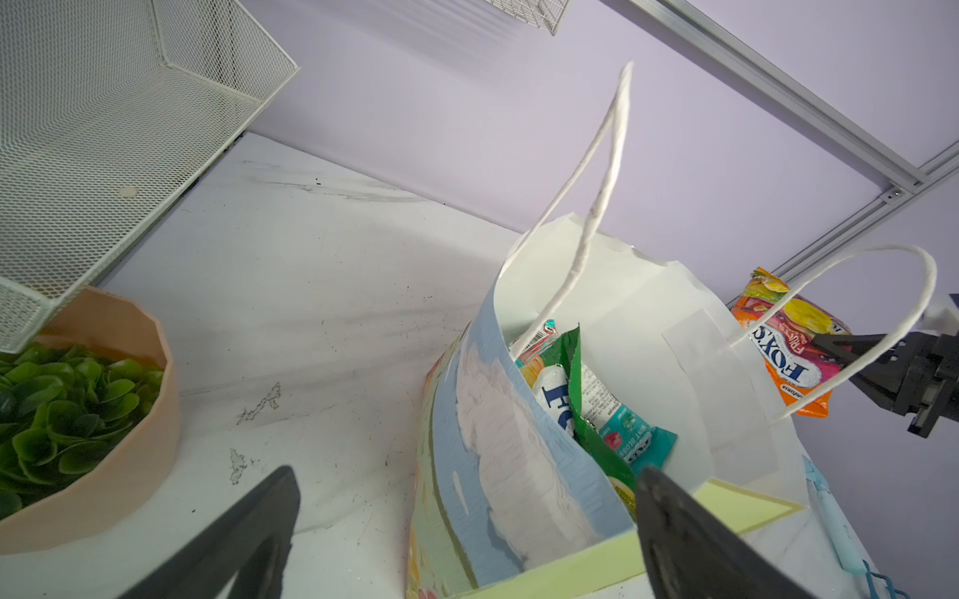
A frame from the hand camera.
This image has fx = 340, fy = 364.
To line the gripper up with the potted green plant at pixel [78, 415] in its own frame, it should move 22.5 centimetres to the left and 5.6 centimetres down.
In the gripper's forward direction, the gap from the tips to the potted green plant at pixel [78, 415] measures 8.0 centimetres.
